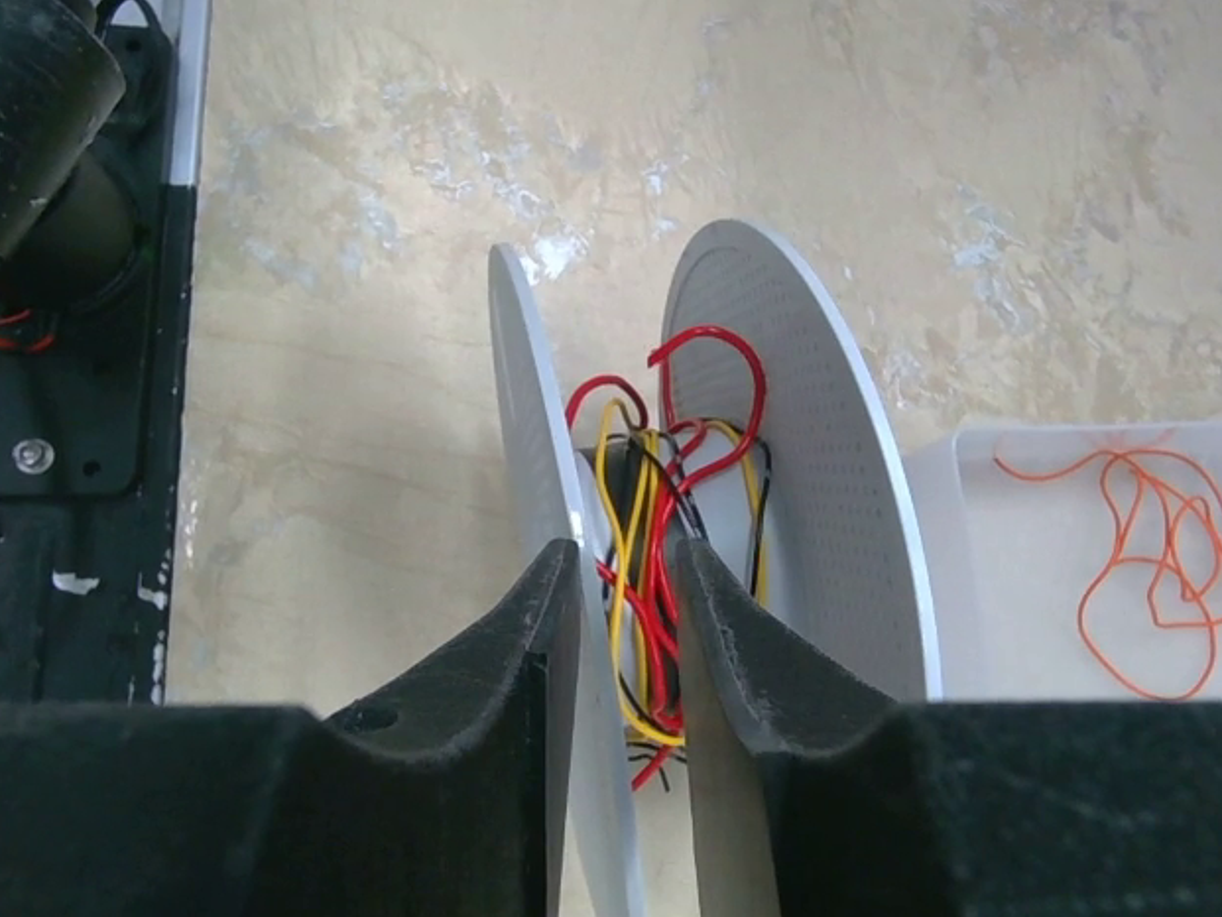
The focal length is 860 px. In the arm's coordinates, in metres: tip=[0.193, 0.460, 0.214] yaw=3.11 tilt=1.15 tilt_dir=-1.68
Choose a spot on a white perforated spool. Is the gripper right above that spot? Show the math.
White perforated spool: pixel (855, 595)
Where the gripper would land: (543, 625)
Error right in the picture ≈ 0.054 m
Error up in the picture ≈ -0.003 m
Picture right, in the arm's axes = (cos(yaw), sin(yaw)) = (cos(3.11), sin(3.11)) = (-1.000, 0.032)
Picture up, in the arm's axes = (-sin(yaw), cos(yaw)) = (-0.032, -1.000)
Move = error right * picture right + error up * picture up = 0.054 * (-1.000, 0.032) + (-0.003) * (-0.032, -1.000) = (-0.054, 0.005) m
Target = tip + move = (0.193, 0.460) + (-0.054, 0.005) = (0.139, 0.465) m
Distance to move = sqrt((-0.054)^2 + 0.005^2) = 0.054 m
Lined up (within 0.02 m)? 0.054 >= 0.02, so no
